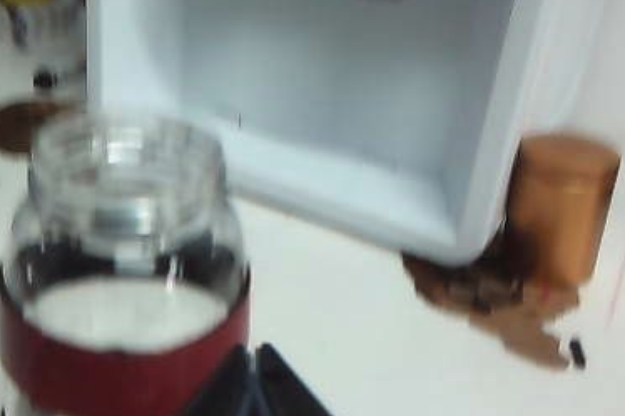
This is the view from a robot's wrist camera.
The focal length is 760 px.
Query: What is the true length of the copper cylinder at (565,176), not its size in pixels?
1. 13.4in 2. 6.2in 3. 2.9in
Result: 3
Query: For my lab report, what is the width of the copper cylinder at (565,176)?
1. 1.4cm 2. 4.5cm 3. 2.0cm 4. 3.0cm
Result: 2
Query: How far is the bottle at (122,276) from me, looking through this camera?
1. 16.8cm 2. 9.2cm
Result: 1
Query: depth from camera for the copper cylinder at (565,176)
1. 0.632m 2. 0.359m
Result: 2
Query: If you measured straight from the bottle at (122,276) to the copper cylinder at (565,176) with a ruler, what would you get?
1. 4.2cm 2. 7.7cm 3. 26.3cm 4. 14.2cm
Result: 3
